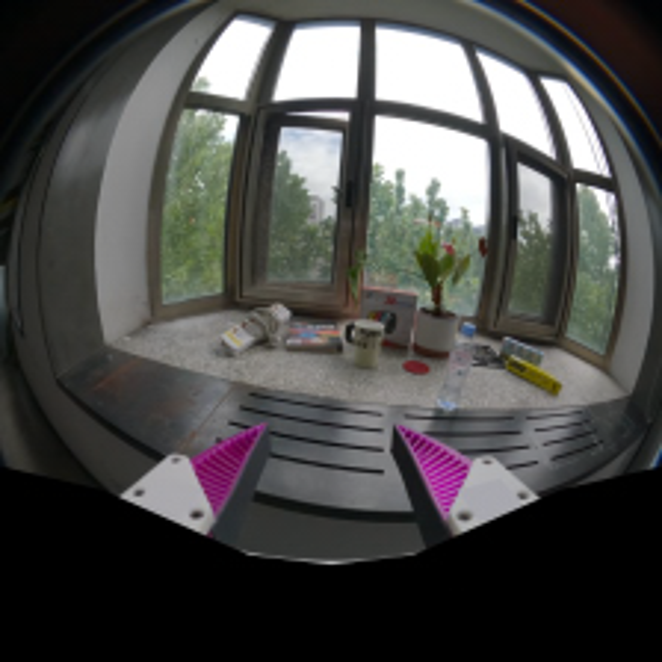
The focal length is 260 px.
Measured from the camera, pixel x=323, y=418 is 53.6 cm away.
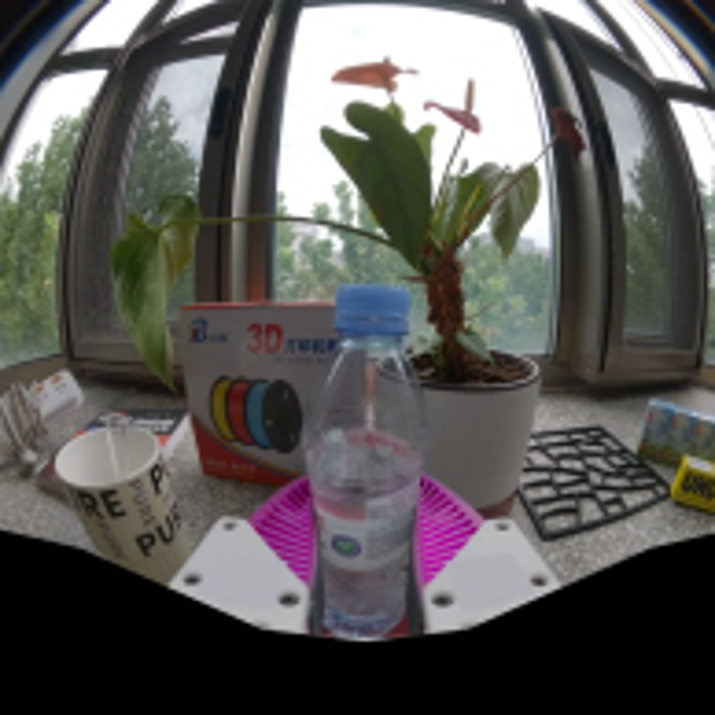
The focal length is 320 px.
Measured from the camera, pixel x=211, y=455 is 35.0 cm away.
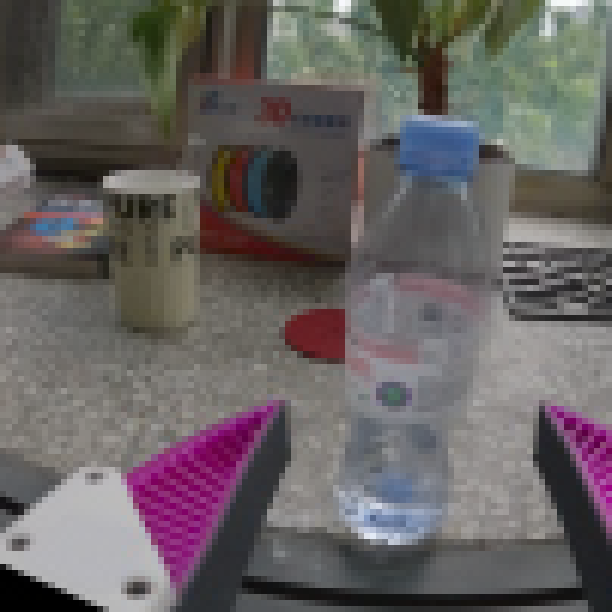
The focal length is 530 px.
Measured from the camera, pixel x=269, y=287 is 56.9 cm away.
